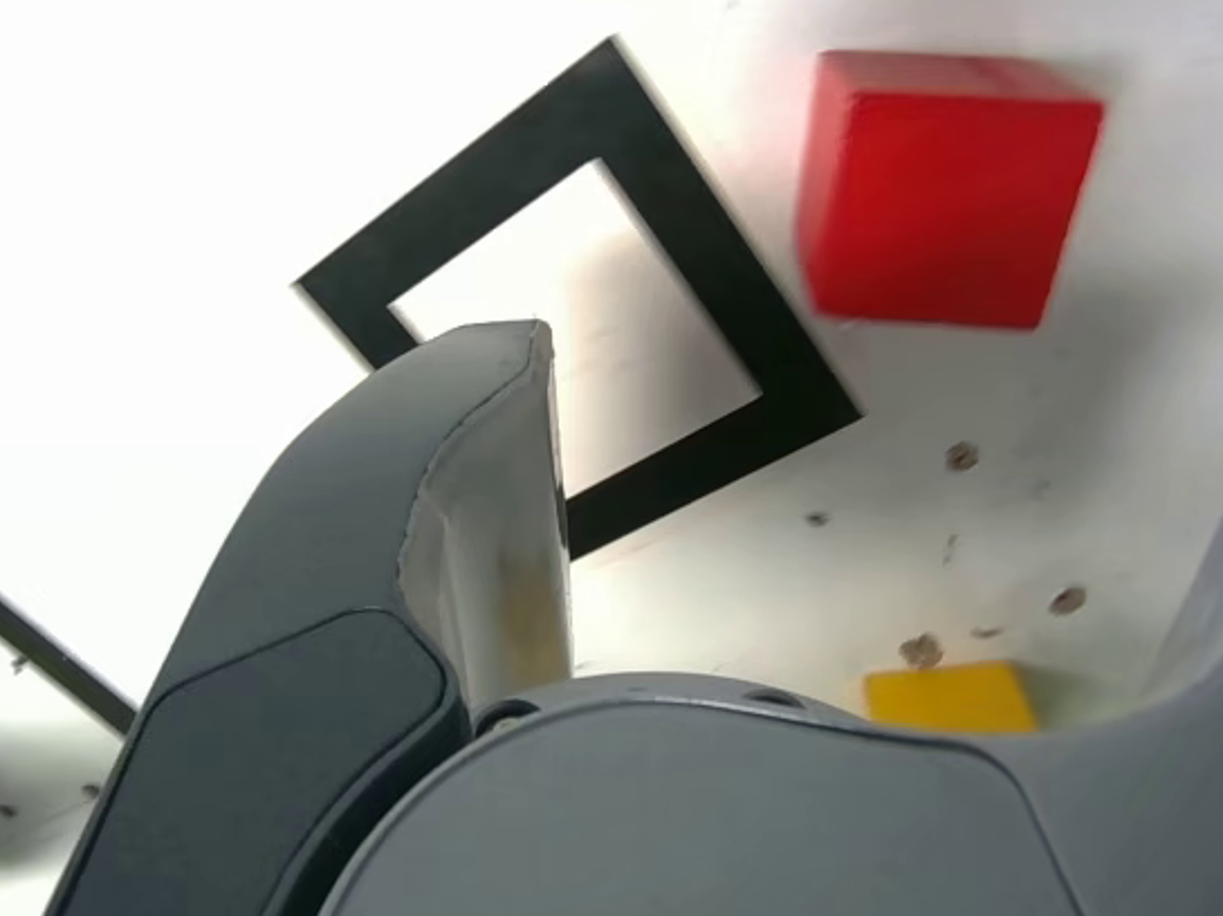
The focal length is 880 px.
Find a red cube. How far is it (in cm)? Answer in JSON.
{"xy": [943, 167], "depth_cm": 14.4}
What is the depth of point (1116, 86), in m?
0.169
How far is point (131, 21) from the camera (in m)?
0.191
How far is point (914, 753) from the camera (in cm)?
5.5
